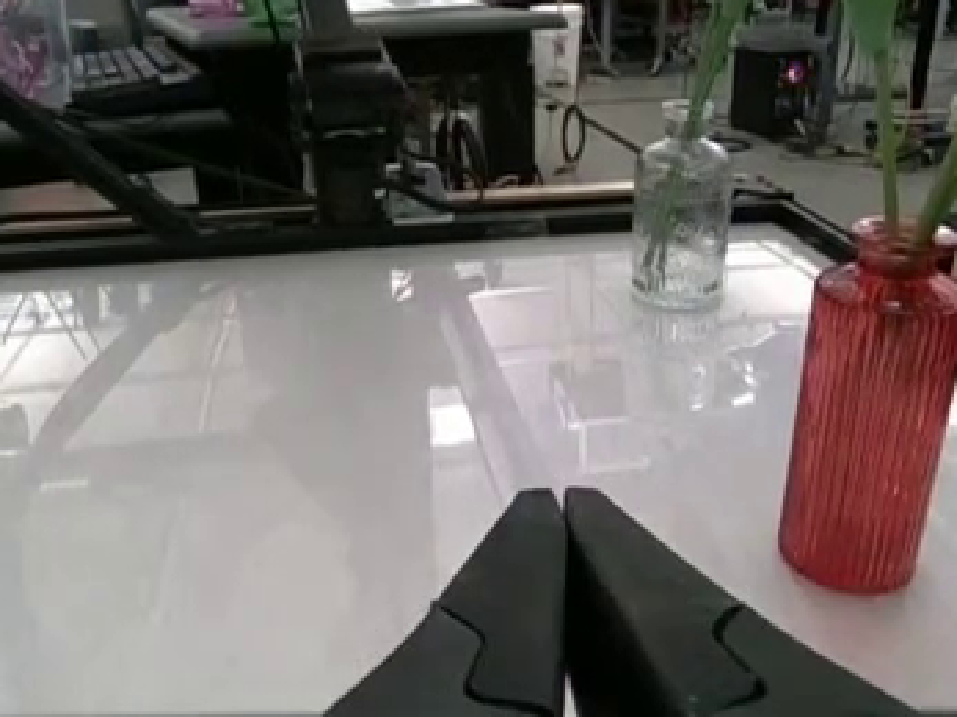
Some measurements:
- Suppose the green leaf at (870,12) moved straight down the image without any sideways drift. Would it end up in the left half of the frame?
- no
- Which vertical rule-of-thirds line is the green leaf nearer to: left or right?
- right
